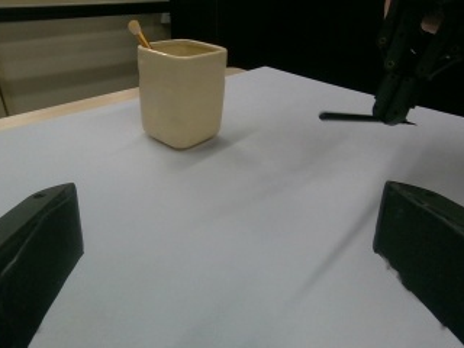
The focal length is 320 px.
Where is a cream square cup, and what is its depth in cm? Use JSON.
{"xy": [181, 67], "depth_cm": 32.1}
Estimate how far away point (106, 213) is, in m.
0.279
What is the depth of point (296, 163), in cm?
36.9
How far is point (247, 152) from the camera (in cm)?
38.4
